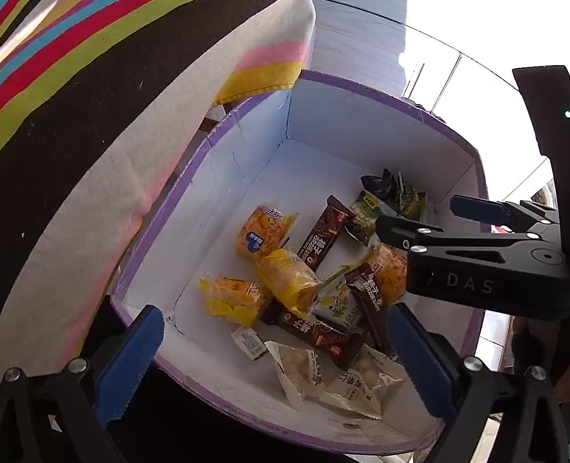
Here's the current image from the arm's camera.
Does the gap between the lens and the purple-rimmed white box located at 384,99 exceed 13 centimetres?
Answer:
Yep
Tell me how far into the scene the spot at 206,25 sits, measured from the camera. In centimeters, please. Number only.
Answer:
12.1
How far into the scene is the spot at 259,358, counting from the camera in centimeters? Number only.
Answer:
23.4
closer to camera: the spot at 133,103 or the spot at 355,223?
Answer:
spot at 133,103
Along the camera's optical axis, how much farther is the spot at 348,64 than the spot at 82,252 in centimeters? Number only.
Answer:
26.1
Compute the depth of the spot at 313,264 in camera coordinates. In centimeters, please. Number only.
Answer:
27.7
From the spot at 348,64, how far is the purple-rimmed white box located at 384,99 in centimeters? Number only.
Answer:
15.2
